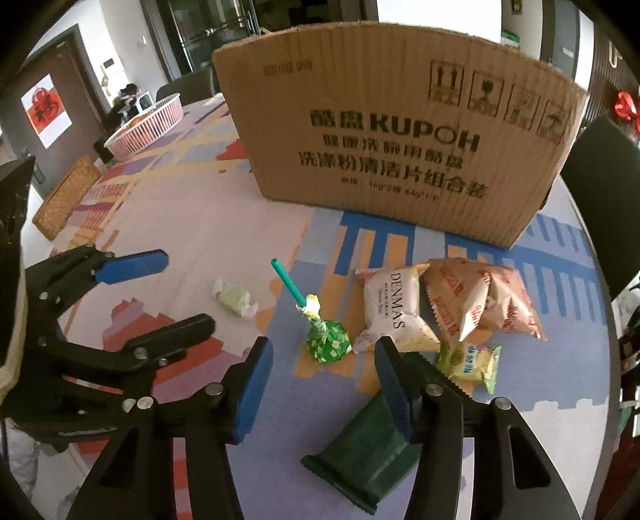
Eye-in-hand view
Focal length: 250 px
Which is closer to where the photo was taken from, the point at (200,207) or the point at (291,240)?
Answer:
the point at (291,240)
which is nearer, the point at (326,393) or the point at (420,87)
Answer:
the point at (420,87)
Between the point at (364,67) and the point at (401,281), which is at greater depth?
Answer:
the point at (401,281)
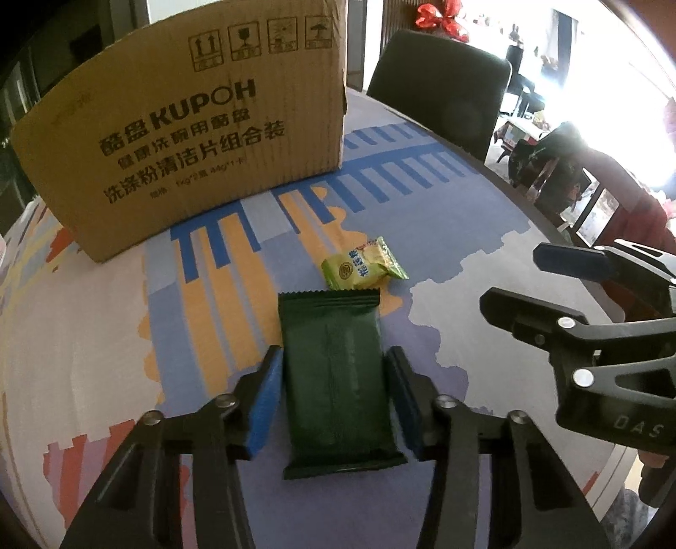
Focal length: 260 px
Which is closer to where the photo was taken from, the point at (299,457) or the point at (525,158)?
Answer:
the point at (299,457)
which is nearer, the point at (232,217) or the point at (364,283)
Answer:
the point at (364,283)
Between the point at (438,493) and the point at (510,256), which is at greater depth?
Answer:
the point at (510,256)
